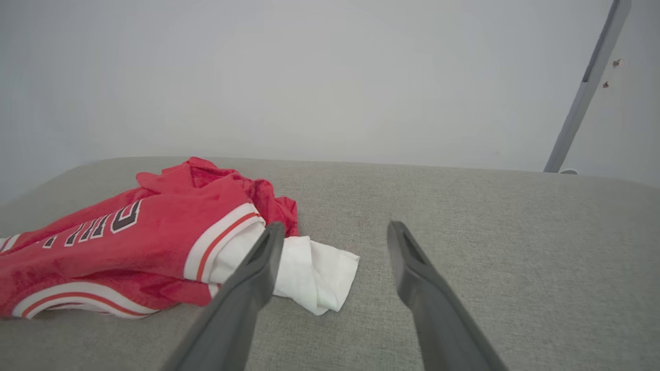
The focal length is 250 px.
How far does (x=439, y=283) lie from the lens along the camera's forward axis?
0.243ft

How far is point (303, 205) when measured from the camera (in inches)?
12.20

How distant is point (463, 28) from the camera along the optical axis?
16.23 inches

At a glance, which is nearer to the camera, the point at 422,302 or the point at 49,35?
the point at 422,302

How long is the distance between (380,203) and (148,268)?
0.230m

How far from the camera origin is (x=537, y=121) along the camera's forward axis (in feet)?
1.539

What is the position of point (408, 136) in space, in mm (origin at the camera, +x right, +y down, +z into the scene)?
(166, -99, 535)

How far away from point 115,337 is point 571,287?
1.210 ft

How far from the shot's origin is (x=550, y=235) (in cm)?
25.2

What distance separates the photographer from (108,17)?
1.678 feet

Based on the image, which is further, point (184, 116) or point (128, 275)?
point (184, 116)

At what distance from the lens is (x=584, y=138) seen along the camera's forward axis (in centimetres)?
51.4

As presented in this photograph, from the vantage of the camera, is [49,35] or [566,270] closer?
[566,270]

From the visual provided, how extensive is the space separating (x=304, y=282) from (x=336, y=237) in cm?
8.1

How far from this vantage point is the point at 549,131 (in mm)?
474

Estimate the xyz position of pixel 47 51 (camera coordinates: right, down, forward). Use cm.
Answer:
(-69.1, -32.6, 59.0)

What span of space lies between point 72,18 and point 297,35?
513 millimetres
